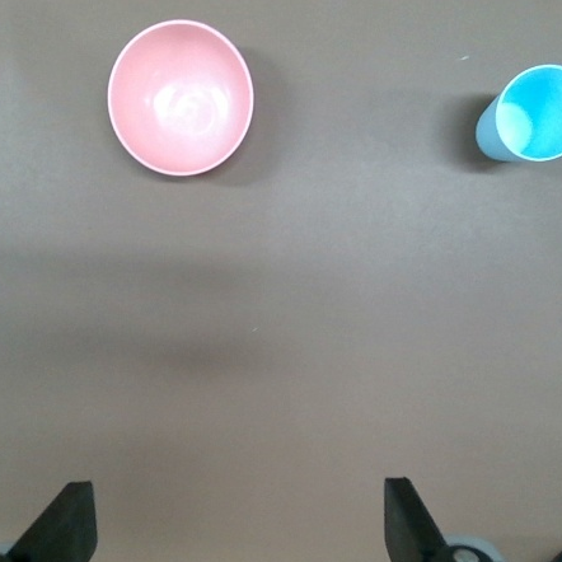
fingertips to the pink bowl seen at (182, 90) - 425 mm
